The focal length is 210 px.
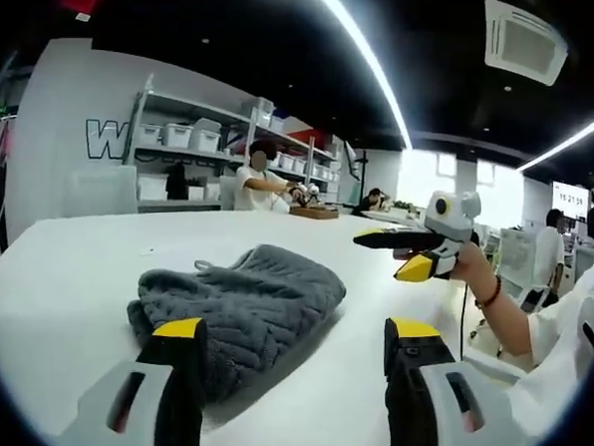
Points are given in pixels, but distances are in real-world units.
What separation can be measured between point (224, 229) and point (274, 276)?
531 mm

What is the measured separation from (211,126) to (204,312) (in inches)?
96.57

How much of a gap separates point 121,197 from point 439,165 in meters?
5.793

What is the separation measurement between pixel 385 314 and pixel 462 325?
0.494 ft

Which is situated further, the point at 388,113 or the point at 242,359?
the point at 388,113

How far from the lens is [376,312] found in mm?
301

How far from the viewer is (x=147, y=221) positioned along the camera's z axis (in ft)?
2.285

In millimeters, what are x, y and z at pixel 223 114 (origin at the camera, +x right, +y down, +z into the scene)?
(-882, -1326, 2215)

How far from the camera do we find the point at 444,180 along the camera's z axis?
4.208 m

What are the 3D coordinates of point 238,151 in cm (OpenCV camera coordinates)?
(-84.4, -104.8, 287.2)

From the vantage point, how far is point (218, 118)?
2354mm

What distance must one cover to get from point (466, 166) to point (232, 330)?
19.304ft

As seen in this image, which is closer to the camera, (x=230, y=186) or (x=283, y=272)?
(x=283, y=272)

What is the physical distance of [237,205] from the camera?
5.687 feet

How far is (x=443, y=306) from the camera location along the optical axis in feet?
1.033

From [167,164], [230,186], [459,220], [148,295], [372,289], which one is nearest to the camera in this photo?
[148,295]

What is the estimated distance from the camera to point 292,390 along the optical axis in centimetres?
14.5

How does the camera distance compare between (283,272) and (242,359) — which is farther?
(283,272)

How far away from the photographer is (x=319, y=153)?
4.044 m

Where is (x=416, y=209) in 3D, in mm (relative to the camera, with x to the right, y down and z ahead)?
(2270, -280, 3568)

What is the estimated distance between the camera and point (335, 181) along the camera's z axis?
15.303 ft

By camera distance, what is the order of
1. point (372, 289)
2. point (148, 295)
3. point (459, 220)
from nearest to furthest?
point (148, 295) < point (459, 220) < point (372, 289)

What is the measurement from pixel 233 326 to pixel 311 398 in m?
0.095
